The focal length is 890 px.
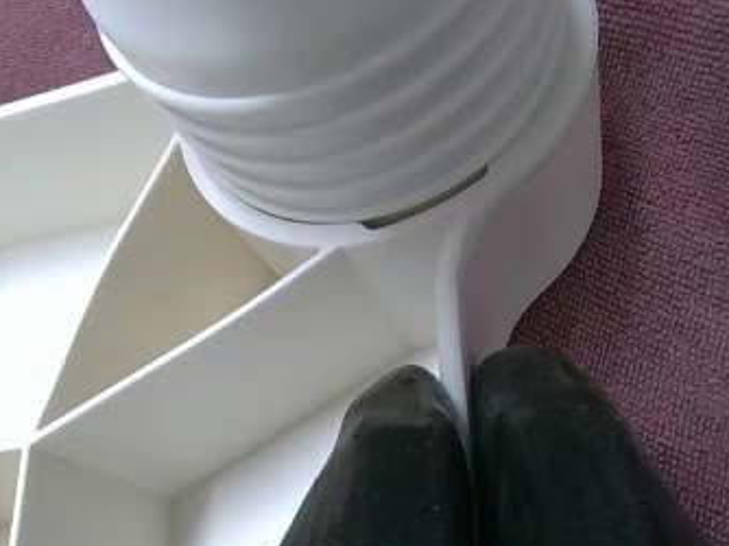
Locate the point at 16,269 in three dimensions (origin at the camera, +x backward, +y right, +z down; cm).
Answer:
(-18.2, -7.0, 0.0)

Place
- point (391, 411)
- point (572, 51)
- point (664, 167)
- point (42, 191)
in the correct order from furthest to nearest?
point (42, 191), point (664, 167), point (572, 51), point (391, 411)

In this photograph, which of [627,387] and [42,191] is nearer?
[627,387]

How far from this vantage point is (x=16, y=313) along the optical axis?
6.99 inches

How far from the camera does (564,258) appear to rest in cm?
13.2

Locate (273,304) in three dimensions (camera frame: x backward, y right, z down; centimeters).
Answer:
(-11.3, -1.1, 0.4)

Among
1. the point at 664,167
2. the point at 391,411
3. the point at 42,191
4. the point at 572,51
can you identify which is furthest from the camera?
the point at 42,191

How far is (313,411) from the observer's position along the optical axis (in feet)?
0.442

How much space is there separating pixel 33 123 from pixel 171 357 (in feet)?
0.208

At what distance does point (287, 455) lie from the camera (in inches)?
5.39

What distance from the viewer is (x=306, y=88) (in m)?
0.085

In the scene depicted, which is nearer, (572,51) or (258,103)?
(258,103)

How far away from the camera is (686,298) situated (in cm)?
12.7

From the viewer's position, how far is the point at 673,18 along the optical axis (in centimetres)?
14.9

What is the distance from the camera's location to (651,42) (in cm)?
14.9

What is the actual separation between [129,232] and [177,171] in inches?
0.48

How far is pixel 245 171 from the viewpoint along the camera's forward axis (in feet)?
0.330

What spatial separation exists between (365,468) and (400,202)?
0.129 feet

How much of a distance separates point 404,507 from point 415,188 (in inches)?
1.71

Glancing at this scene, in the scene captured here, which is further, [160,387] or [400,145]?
[160,387]

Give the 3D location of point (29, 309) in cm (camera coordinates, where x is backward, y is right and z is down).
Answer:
(-17.7, -6.6, 0.7)
